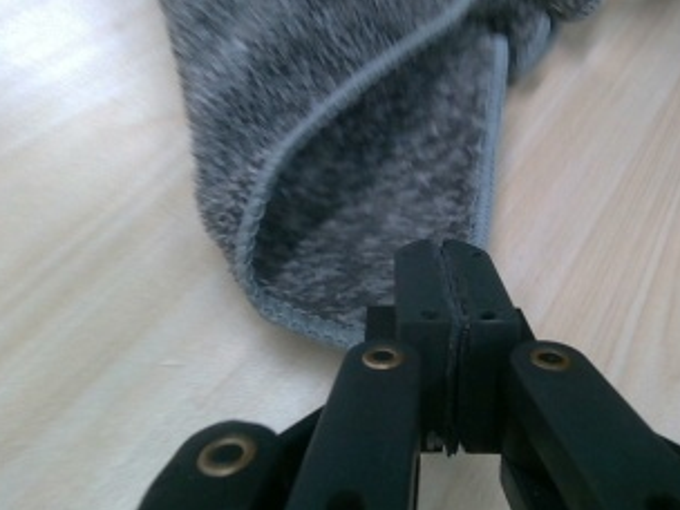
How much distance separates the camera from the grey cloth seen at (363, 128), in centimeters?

roughly 14.7 cm

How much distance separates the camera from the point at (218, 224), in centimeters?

roughly 11.5 cm

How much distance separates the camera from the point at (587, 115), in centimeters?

roughly 17.1 cm

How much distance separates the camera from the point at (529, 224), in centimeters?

roughly 14.6 cm

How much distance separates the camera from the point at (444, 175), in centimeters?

roughly 14.3 cm

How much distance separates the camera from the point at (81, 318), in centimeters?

roughly 13.1 cm

